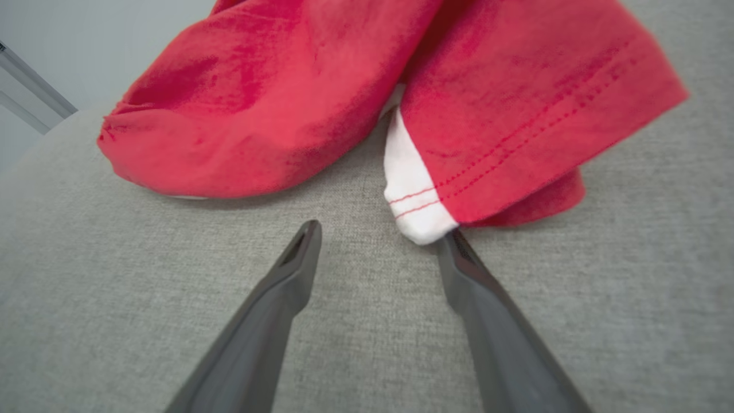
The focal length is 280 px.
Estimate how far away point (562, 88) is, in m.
0.07
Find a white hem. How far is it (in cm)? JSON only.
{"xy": [416, 201], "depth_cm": 9.4}
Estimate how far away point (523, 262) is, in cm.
8.9
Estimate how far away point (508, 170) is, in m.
0.08
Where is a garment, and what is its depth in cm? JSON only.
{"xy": [321, 103], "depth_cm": 11.2}
